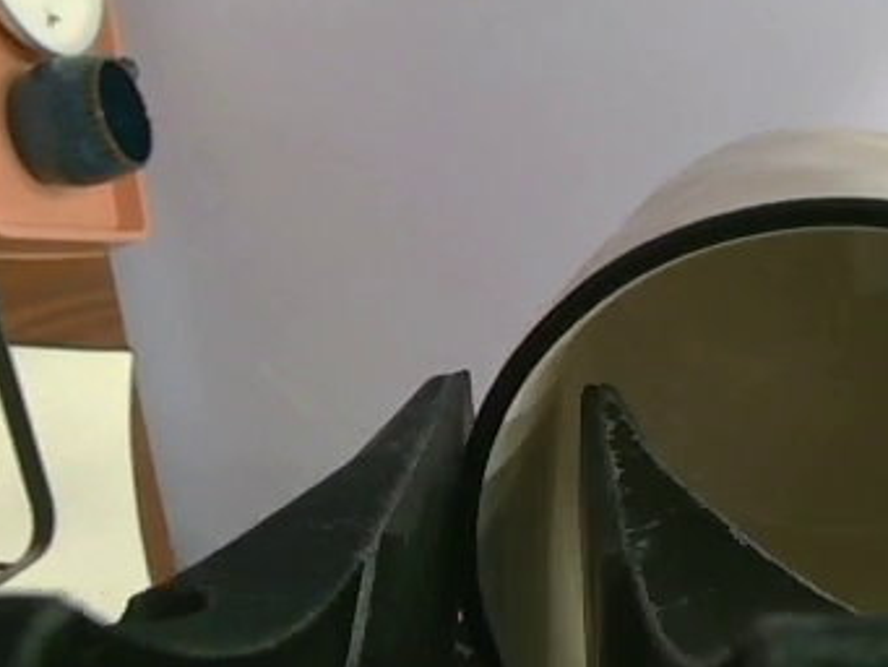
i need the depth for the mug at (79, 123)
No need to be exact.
It's roughly 25 inches from the lens.

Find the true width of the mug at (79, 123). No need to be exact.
My estimate is 4 inches.

